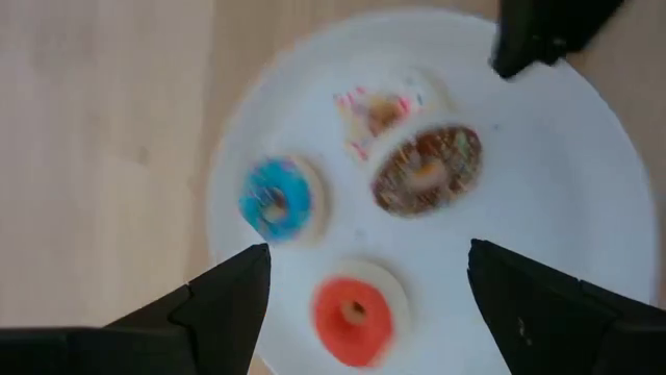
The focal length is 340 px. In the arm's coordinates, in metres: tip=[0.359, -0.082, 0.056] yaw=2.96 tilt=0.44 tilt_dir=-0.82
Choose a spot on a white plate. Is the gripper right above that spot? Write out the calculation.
White plate: at (541, 198)
Going straight down, the gripper lands at: (399, 219)
Gap right in the picture ≈ 0.060 m
Gap up in the picture ≈ 0.013 m
Picture right, in the arm's axes = (cos(yaw), sin(yaw)) = (cos(2.96), sin(2.96)) = (-0.984, 0.181)
Picture up, in the arm's axes = (-sin(yaw), cos(yaw)) = (-0.181, -0.984)
Move = gap right * picture right + gap up * picture up = 0.060 * (-0.984, 0.181) + 0.013 * (-0.181, -0.984) = (-0.061, -0.002) m
Goal = tip + move = (0.359, -0.082) + (-0.061, -0.002) = (0.298, -0.084) m
Length of the move = sqrt((-0.061)^2 + (-0.002)^2) = 0.061 m
Lined up (within 0.02 m)? 0.061 >= 0.02, so no
